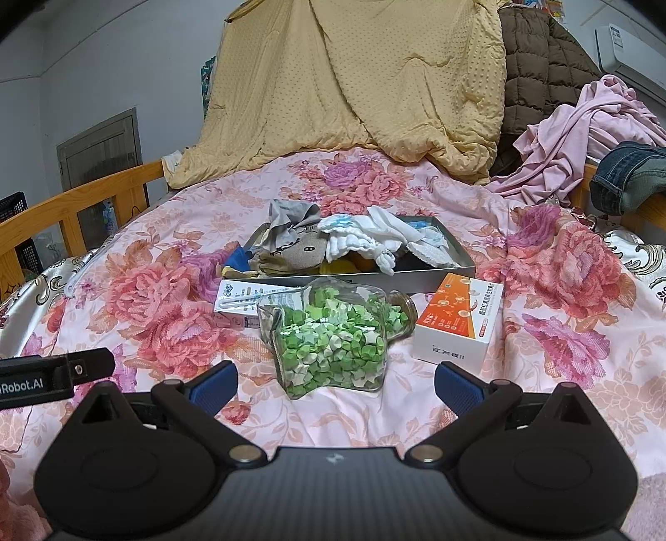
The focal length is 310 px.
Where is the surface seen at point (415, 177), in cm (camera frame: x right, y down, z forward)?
(21.2, -30.0, 77.1)

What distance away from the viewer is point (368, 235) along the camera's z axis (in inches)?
15.19

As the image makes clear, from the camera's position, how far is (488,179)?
78.2 cm

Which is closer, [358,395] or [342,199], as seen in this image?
[358,395]

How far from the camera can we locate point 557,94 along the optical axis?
1.987 ft

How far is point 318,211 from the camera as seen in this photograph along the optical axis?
0.45m

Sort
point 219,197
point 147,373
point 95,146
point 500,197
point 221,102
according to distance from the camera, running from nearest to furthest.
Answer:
1. point 147,373
2. point 500,197
3. point 219,197
4. point 221,102
5. point 95,146

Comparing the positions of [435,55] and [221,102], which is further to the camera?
[221,102]

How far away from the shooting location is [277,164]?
86.6 cm

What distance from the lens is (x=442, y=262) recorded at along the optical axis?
0.40 metres

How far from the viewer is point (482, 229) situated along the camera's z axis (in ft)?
1.81

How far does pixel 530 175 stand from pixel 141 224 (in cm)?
79.3

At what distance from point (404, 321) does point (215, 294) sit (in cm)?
27.0

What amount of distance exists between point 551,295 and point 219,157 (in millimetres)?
1044

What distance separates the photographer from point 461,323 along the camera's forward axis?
28.7 cm

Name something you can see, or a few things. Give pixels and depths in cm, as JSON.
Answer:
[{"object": "orange-and-white box", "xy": [458, 318], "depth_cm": 29.4}, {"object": "white box", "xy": [237, 289], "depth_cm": 37.0}, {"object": "grey metal tray", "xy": [433, 278], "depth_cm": 38.8}, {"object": "grey cloth", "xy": [291, 221], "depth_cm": 46.0}, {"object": "tan sock", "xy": [296, 254], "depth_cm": 40.9}, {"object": "yellow blanket", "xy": [354, 83], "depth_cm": 91.1}]

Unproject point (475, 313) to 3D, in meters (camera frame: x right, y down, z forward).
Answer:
(0.145, 0.025, 0.299)

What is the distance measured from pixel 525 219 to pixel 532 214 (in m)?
0.02
